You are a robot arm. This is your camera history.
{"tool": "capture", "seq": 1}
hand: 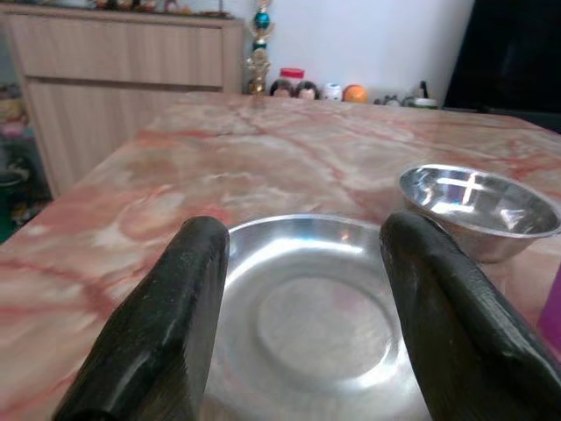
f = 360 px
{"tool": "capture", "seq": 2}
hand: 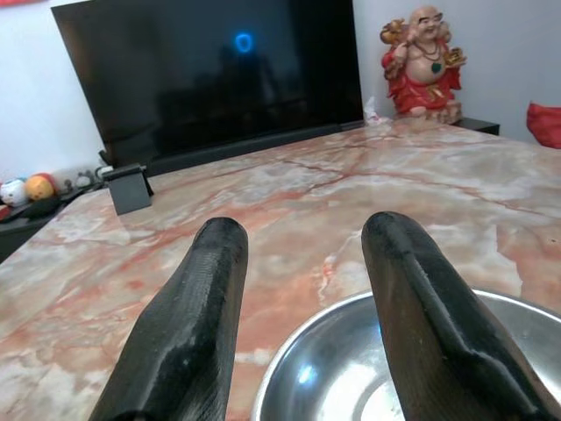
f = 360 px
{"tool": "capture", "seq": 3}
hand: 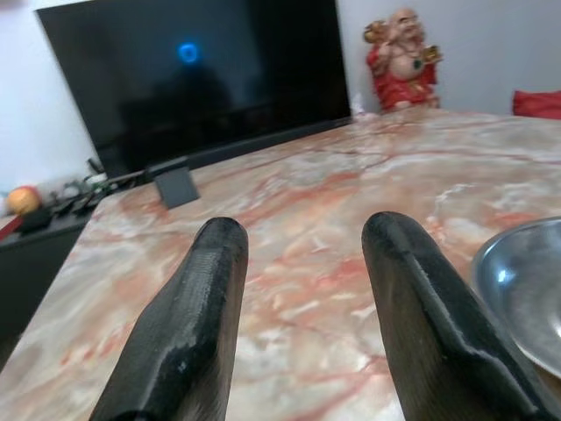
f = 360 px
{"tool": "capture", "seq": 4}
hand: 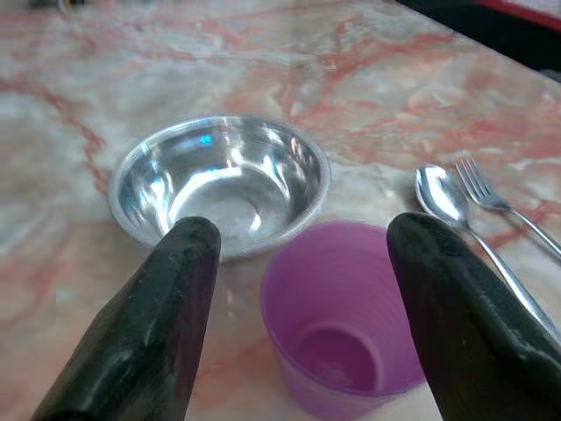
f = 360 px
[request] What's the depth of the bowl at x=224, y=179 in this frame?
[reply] 285 mm.
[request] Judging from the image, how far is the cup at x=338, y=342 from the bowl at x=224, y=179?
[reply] 152 mm.
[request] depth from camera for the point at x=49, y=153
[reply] 341 mm.
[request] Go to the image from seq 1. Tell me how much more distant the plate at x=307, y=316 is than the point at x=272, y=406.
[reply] 60 mm.
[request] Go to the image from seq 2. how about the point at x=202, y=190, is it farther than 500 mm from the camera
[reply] Yes.
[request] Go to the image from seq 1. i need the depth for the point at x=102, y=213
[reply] 348 mm.
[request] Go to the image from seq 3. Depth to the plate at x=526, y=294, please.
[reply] 267 mm.
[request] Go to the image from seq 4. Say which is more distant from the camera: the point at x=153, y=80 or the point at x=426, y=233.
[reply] The point at x=153, y=80.
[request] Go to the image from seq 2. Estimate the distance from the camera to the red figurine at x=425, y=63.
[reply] 1348 mm.
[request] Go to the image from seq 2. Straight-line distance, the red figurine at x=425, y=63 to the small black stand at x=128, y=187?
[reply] 1201 mm.
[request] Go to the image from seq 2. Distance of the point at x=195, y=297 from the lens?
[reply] 66 mm.
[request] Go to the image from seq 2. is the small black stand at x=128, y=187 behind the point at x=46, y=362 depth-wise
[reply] Yes.
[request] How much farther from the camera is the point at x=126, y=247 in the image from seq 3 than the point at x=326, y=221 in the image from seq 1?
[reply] 242 mm.
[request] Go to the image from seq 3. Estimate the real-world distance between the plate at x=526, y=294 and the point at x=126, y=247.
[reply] 506 mm.
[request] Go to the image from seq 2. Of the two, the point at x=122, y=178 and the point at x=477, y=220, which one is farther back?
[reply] The point at x=122, y=178.
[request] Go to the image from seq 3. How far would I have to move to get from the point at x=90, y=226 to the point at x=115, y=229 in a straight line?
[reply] 86 mm.
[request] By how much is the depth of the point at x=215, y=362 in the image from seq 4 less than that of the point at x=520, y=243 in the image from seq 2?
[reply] 134 mm.
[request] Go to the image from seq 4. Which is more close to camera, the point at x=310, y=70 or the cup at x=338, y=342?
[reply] The cup at x=338, y=342.
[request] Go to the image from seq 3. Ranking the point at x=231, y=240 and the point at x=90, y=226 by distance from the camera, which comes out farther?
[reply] The point at x=90, y=226.
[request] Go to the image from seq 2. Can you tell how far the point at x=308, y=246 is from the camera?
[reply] 410 mm.
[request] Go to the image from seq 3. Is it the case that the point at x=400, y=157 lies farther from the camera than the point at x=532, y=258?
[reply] Yes.
